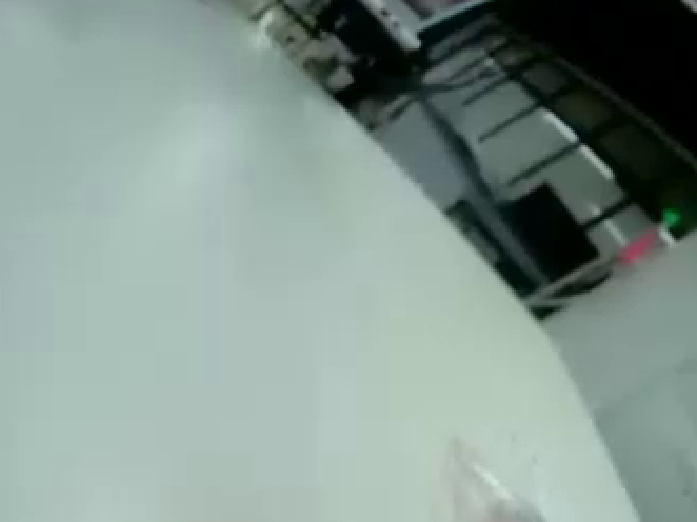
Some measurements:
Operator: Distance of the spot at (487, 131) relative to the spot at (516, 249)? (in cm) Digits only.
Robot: 276.8
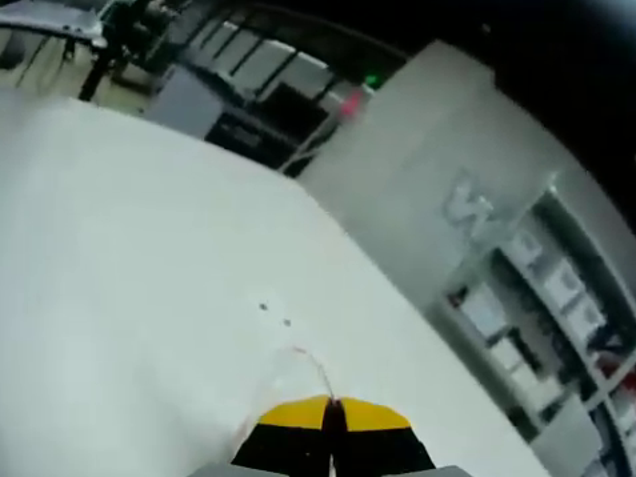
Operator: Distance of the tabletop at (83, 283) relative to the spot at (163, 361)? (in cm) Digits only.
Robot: 9.3
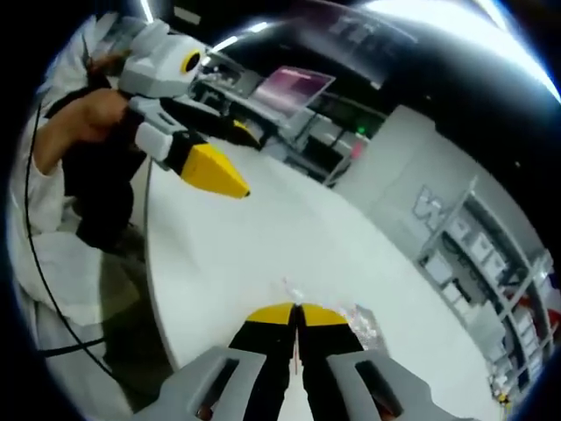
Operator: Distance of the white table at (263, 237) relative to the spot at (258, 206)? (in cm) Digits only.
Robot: 7.2
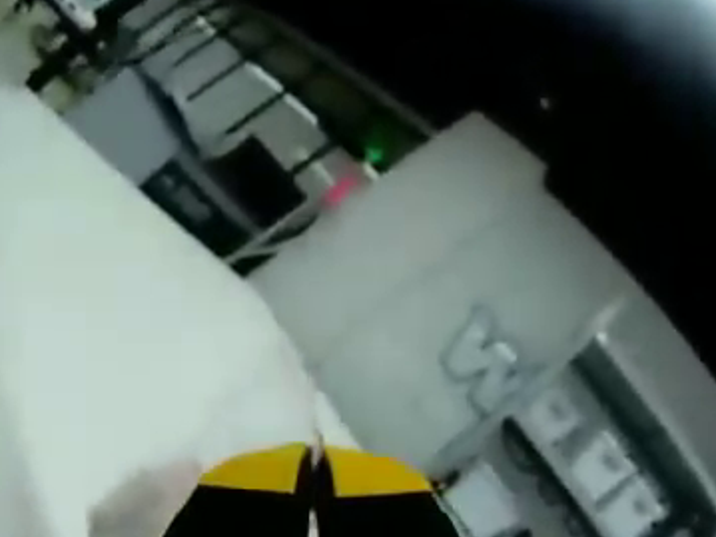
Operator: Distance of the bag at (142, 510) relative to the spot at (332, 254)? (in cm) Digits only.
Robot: 268.4
